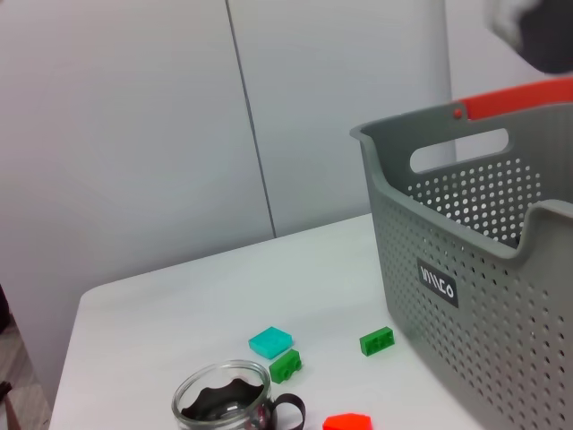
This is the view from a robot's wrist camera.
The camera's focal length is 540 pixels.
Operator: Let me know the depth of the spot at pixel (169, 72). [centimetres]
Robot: roughly 75.9 cm
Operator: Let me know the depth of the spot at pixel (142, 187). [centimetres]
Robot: roughly 80.1 cm
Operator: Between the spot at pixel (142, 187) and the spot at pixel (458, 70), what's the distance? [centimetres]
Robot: roughly 50.6 cm
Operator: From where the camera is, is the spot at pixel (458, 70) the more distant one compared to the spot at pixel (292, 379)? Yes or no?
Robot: yes
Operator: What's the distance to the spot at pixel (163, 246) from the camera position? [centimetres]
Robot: roughly 83.4 cm
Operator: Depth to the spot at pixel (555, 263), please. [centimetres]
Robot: roughly 26.8 cm
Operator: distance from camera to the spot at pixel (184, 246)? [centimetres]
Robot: roughly 84.1 cm
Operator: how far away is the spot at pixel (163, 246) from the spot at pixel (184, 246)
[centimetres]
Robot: roughly 3.2 cm
